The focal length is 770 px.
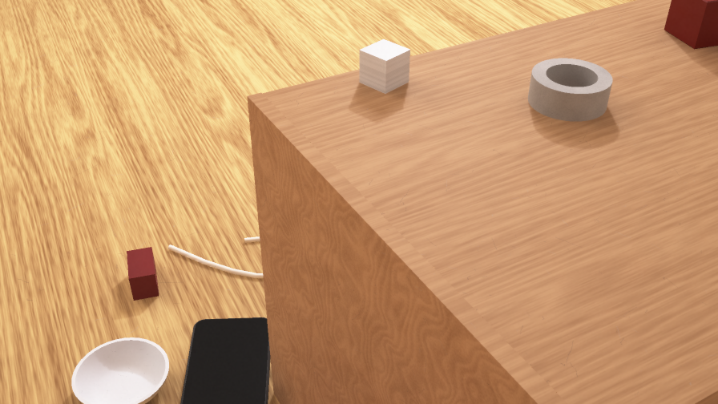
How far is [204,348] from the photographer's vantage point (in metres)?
0.697

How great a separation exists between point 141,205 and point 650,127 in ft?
1.973

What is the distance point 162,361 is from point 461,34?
0.818 m

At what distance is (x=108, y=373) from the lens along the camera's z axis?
67.7cm

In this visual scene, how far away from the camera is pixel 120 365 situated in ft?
2.242

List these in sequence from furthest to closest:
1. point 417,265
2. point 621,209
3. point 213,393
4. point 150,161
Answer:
point 150,161 → point 213,393 → point 621,209 → point 417,265

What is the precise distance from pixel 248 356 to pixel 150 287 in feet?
0.445

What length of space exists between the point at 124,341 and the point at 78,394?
0.214 feet

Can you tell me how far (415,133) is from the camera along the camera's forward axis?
1.512 ft

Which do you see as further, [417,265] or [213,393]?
[213,393]

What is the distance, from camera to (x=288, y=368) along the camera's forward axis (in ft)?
1.965

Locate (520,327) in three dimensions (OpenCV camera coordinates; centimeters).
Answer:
(6.9, 5.4, 33.0)

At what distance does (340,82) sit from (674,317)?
0.875 ft

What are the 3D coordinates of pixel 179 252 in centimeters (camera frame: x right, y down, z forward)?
(-18.9, 5.4, 81.3)

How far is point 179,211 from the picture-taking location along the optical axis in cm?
87.9

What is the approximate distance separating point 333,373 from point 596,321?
21.8 centimetres

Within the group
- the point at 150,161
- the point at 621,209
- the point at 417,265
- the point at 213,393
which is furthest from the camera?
the point at 150,161

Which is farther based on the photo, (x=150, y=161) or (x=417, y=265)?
(x=150, y=161)

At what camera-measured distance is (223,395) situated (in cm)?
65.3

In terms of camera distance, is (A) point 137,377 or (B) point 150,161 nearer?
(A) point 137,377

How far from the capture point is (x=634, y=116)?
1.571 feet

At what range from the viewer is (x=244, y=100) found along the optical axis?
1093 mm

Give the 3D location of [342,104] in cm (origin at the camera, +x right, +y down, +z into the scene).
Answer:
(-1.0, -6.2, 48.9)
